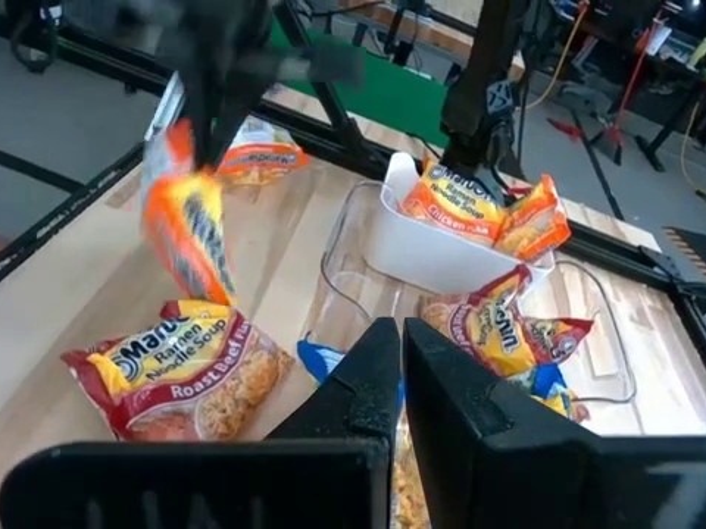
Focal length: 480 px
How far back from the lens is the surface at 705,155?
491.4 centimeters from the camera.
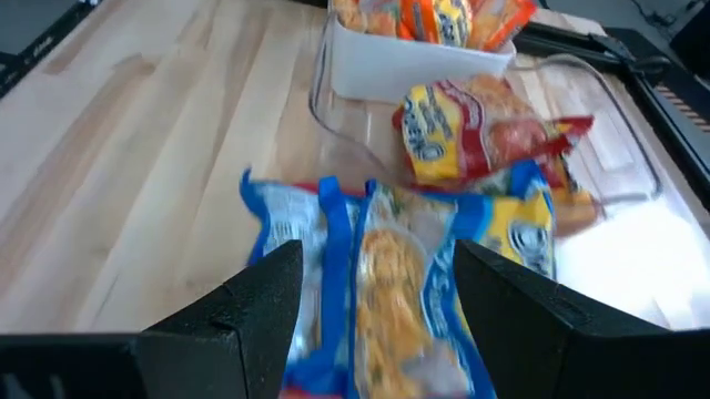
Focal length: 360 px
How far back from the lens is the surface at 264,359?
7.3 centimeters from the camera.
